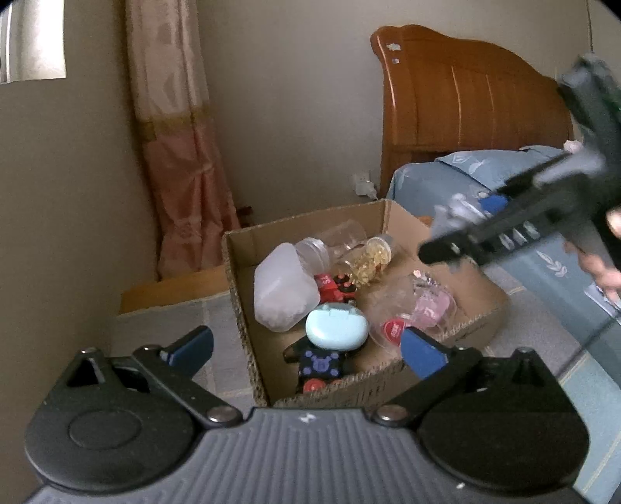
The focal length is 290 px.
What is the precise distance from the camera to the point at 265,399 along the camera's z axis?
17.6 centimetres

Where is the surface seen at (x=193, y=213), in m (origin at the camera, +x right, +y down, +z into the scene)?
(-0.331, -0.137, 0.787)

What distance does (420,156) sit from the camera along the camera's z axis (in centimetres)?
108.8

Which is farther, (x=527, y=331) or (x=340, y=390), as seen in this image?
(x=527, y=331)

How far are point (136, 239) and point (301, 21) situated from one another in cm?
96.4

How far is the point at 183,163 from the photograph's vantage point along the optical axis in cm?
72.8

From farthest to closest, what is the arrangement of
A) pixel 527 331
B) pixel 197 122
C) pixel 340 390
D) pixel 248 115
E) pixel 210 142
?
pixel 248 115
pixel 210 142
pixel 197 122
pixel 527 331
pixel 340 390

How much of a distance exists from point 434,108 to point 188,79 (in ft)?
3.078

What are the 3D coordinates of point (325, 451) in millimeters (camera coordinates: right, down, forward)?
(4, 38, 48)

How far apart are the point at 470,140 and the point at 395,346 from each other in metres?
1.243

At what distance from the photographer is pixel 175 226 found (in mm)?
799

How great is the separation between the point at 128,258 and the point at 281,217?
2.650ft

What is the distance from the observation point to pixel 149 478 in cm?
3.5

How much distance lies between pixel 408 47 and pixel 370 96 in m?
0.286

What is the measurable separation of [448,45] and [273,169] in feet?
3.274

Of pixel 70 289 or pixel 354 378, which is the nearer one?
pixel 354 378

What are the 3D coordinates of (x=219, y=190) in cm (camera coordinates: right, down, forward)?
(-27.4, -21.9, 86.0)

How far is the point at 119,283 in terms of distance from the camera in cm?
47.6

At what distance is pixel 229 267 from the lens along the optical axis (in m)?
0.296

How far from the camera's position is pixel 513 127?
112.2cm

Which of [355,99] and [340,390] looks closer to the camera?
[340,390]

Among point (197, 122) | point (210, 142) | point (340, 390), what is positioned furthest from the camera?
point (210, 142)

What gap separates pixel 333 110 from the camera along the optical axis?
42.26 inches
